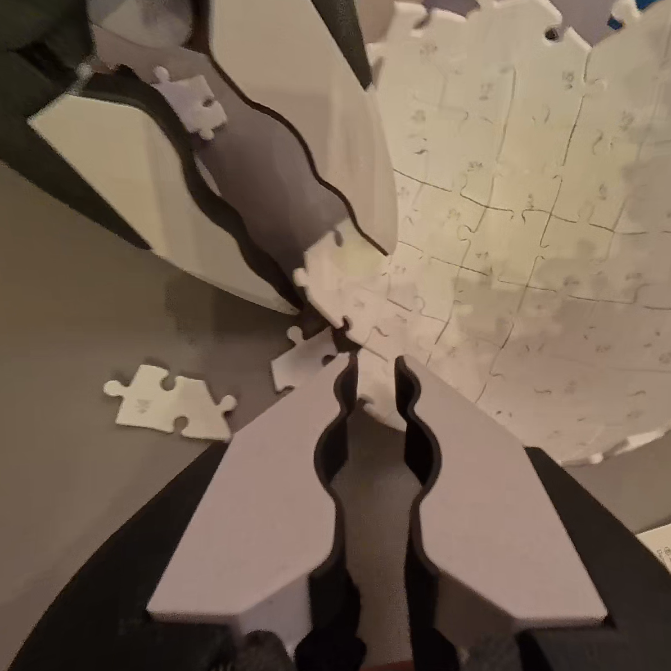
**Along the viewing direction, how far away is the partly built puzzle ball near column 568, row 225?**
about 16.3 cm

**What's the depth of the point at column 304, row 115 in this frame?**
about 13.6 cm

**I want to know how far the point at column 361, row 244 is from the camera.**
about 17.1 cm

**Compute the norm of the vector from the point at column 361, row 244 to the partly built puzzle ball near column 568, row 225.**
about 7.5 cm

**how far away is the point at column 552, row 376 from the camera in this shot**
about 15.2 cm

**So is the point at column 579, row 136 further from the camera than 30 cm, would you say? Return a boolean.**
false

